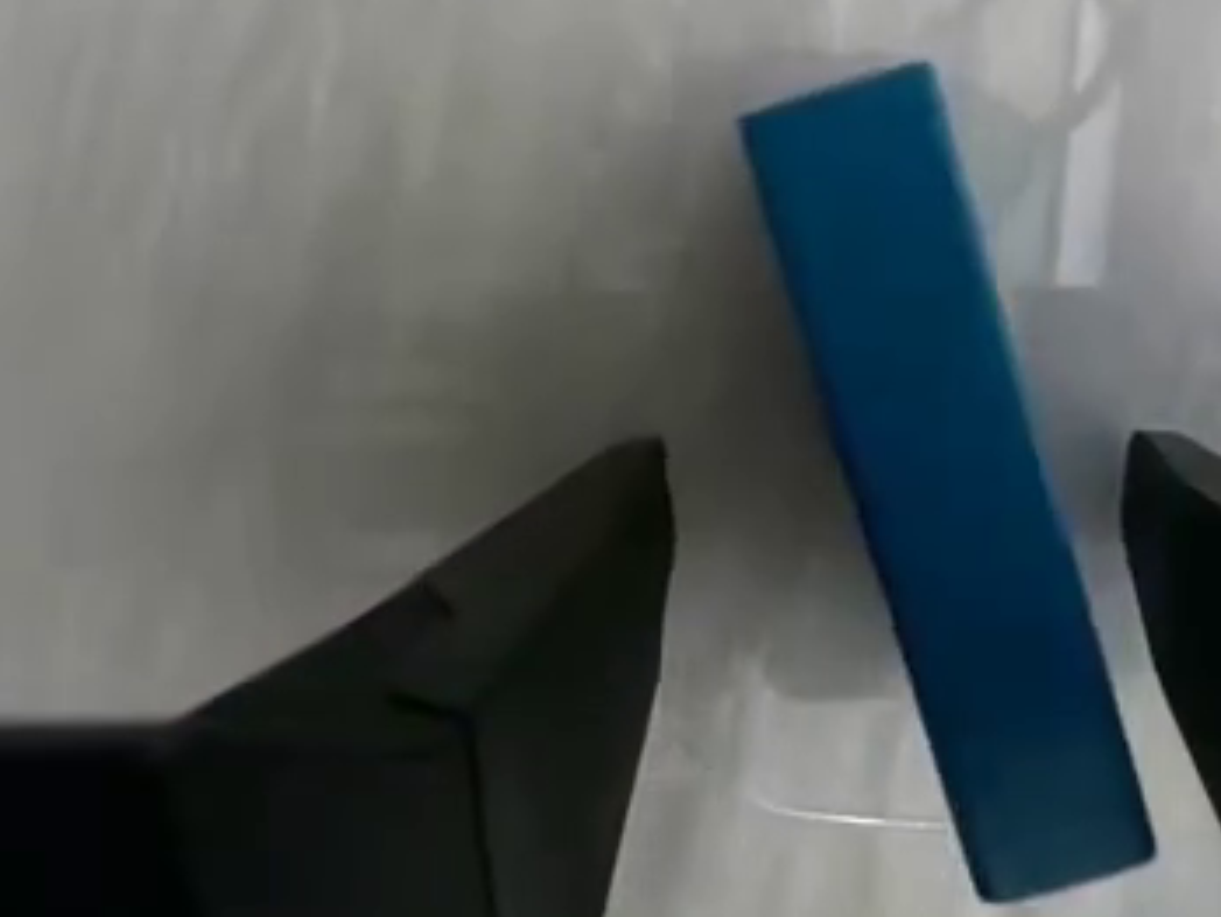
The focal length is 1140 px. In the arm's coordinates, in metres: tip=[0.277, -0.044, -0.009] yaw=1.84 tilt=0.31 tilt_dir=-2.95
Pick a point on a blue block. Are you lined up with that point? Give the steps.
Blue block: pixel (932, 463)
Spot straight below the gripper: (885, 502)
Error right in the picture: about 0.001 m
Error up in the picture: about 0.007 m
Picture right, in the arm's axes = (cos(yaw), sin(yaw)) = (cos(1.84), sin(1.84)) = (-0.266, 0.964)
Picture up, in the arm's axes = (-sin(yaw), cos(yaw)) = (-0.964, -0.266)
Move = error right * picture right + error up * picture up = 0.001 * (-0.266, 0.964) + 0.007 * (-0.964, -0.266) = (-0.007, -0.001) m
Target = tip + move = (0.277, -0.044) + (-0.007, -0.001) = (0.270, -0.045) m
Length of the move = sqrt((-0.007)^2 + (-0.001)^2) = 0.007 m
Lined up (within 0.02 m)? 0.007 < 0.02, so yes
